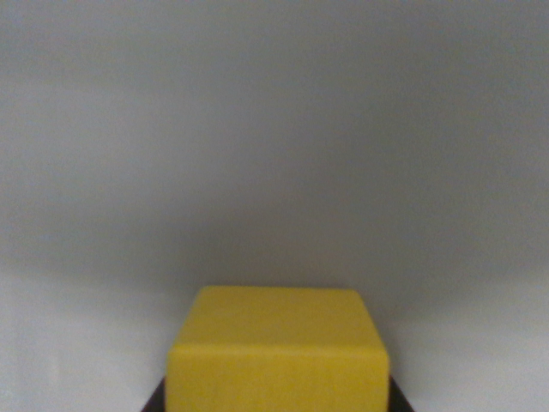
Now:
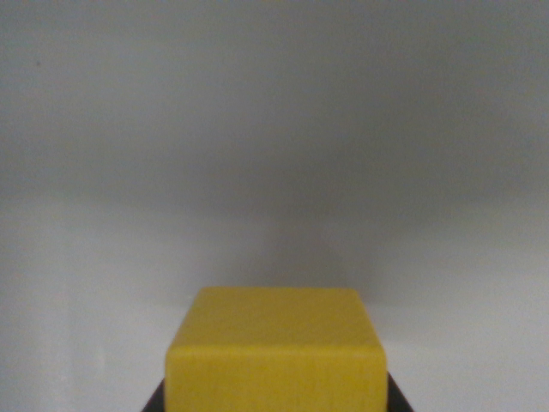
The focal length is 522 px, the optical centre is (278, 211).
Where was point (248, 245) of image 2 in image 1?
[234, 237]
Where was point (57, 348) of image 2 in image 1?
[4, 359]
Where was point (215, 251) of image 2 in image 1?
[194, 243]
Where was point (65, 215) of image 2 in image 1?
[11, 199]
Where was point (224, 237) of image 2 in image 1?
[205, 227]
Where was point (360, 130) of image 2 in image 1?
[372, 95]
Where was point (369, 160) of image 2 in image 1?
[382, 134]
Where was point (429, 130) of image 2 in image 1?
[456, 97]
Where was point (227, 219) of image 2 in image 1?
[209, 205]
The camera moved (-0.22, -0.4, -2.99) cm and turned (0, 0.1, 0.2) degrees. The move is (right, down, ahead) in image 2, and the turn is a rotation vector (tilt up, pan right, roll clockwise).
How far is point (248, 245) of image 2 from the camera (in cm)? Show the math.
In image 1: (234, 237)
Lens distortion: small
With the camera's turn undone = (234, 237) rotated by (0, -0.1, -0.2) degrees = (233, 237)
Disparity in x = 233 - 248 = -15 px
Pixels from centre = 233 - 278 = -45 px
Depth = (focal length * move right - pixels from centre * move ahead) / disparity = (522 * (-0.22) - (-45) * (-2.99)) / (-15) = (-114.84 - 134.55) / (-15) = -249.39 / (-15) = 16.6 cm
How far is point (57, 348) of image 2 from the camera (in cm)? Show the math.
In image 1: (4, 359)
Lens distortion: small
With the camera's turn undone = (4, 359) rotated by (0, -0.1, -0.2) degrees = (3, 360)
Disparity in x = 3 - 57 = -54 px
Pixels from centre = 3 - 278 = -275 px
Depth = (focal length * move right - pixels from centre * move ahead) / disparity = (522 * (-0.22) - (-275) * (-2.99)) / (-54) = (-114.84 - 822.25) / (-54) = -937.09 / (-54) = 17.4 cm
